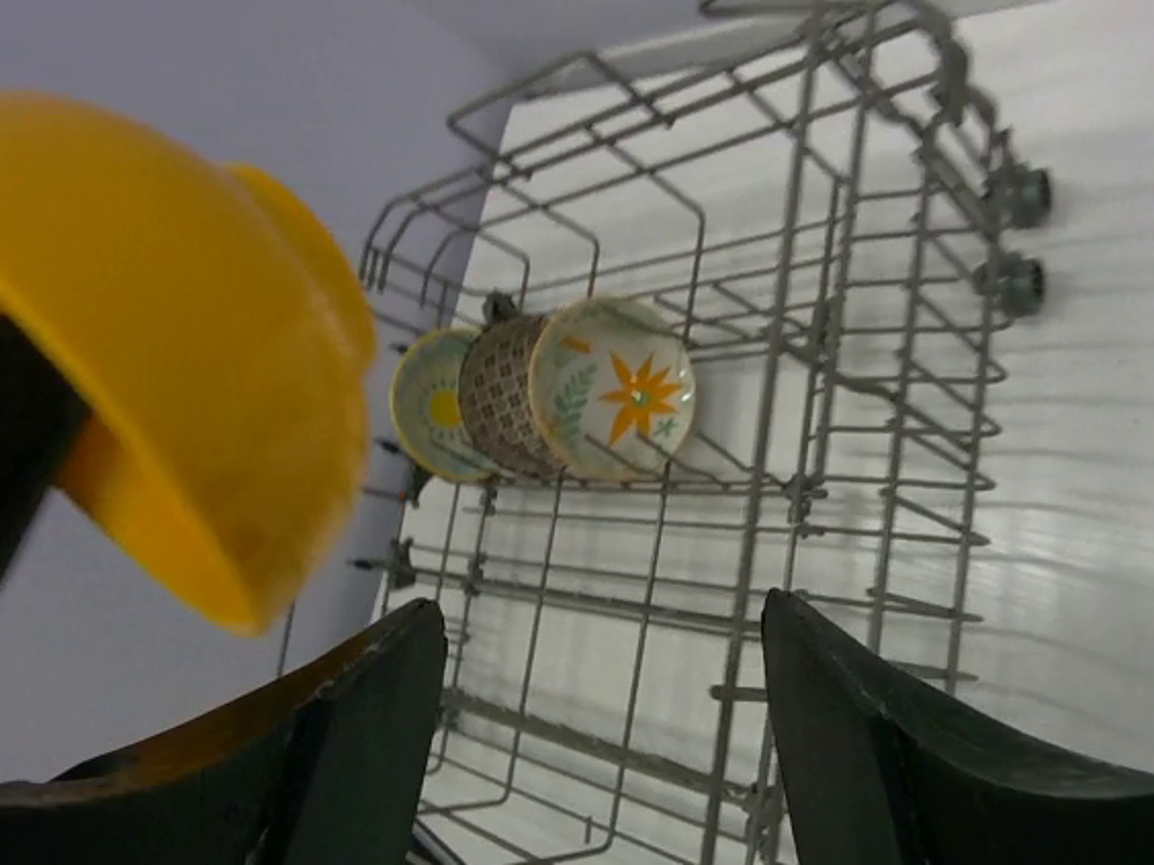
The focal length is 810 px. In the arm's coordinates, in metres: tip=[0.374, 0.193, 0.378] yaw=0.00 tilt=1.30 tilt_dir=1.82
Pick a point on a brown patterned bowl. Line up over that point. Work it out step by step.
Brown patterned bowl: at (494, 373)
Spot straight below the gripper: (1098, 703)
Offset right in the image ≈ -0.306 m
Offset up in the image ≈ 0.234 m
Image right, in the arm's axes = (cos(yaw), sin(yaw)) = (cos(0.00), sin(0.00)) = (1.000, 0.000)
Image up, in the arm's axes = (-sin(yaw), cos(yaw)) = (0.000, 1.000)
Move = offset right * image right + offset up * image up = -0.306 * (1.000, 0.000) + 0.234 * (0.000, 1.000) = (-0.306, 0.234) m
Goal = tip + move = (0.374, 0.193) + (-0.306, 0.234) = (0.068, 0.427) m
Length of the move = sqrt((-0.306)^2 + 0.234^2) = 0.385 m
Lined up to begin with (within 0.02 m)? 0.385 >= 0.02, so no
